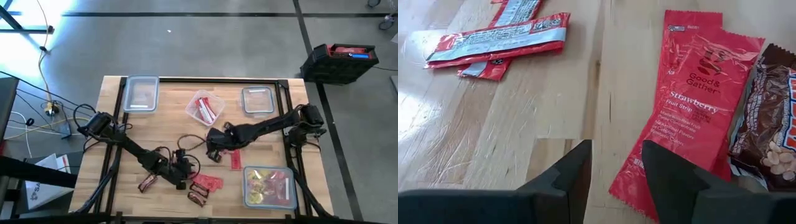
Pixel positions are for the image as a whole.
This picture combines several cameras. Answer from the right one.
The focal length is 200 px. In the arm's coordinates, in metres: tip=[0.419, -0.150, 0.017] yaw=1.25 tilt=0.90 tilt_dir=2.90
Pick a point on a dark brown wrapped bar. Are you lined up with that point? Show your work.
Dark brown wrapped bar: pixel (771, 131)
Spot straight below the gripper: (618, 161)
Gap right in the picture ≈ 0.086 m
Gap up in the picture ≈ 0.008 m
Picture right, in the arm's axes = (cos(yaw), sin(yaw)) = (cos(1.25), sin(1.25)) = (0.315, 0.949)
Picture up, in the arm's axes = (-sin(yaw), cos(yaw)) = (-0.949, 0.315)
Move = gap right × picture right + gap up × picture up = 0.086 × (0.315, 0.949) + 0.008 × (-0.949, 0.315) = (0.019, 0.084) m
Goal = tip + move = (0.419, -0.150) + (0.019, 0.084) = (0.438, -0.066) m
Length of the move = √(0.019² + 0.084²) = 0.086 m
Lined up (within 0.02 m)? 0.086 ≥ 0.02, so no
